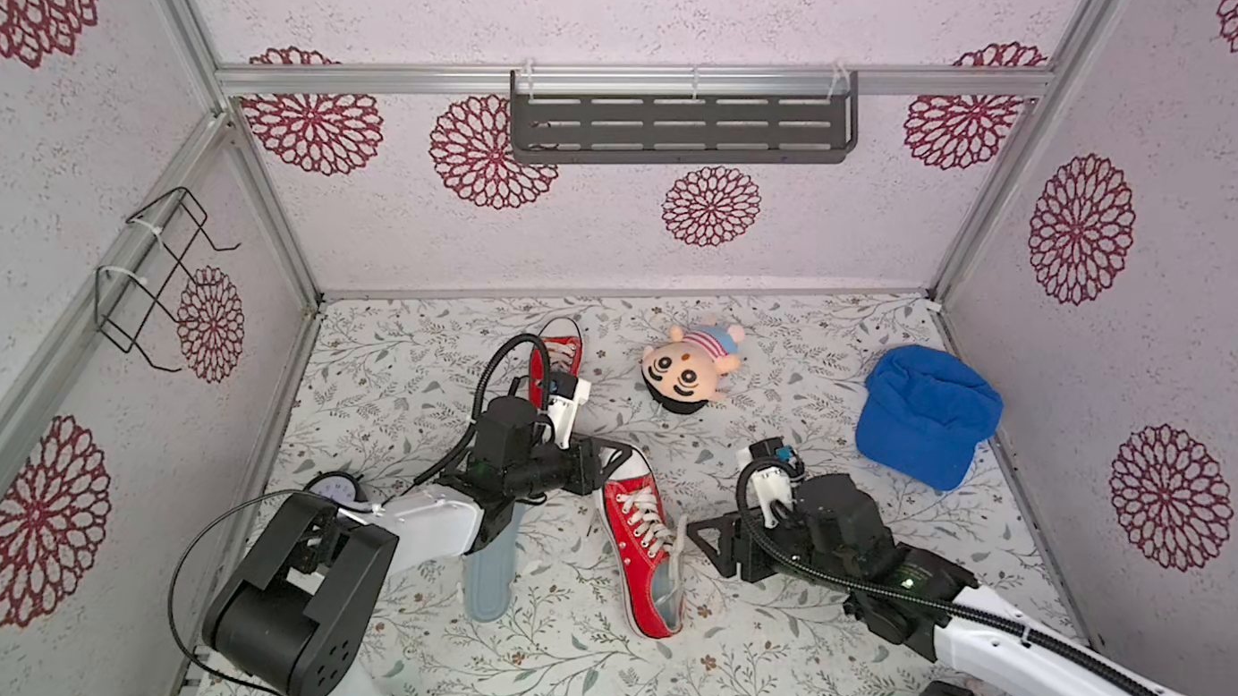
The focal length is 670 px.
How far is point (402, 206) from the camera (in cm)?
112.9
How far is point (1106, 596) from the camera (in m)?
0.89
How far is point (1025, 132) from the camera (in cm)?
100.7
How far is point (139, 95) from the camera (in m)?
0.81
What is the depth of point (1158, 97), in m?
0.80
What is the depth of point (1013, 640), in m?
0.52
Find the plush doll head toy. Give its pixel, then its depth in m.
(682, 374), 1.017 m
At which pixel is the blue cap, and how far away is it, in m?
(924, 417), 1.023 m
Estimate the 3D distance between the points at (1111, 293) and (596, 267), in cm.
78.1
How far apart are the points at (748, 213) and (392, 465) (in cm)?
72.7
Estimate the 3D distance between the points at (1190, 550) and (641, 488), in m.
0.64
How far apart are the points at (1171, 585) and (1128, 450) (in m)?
0.17
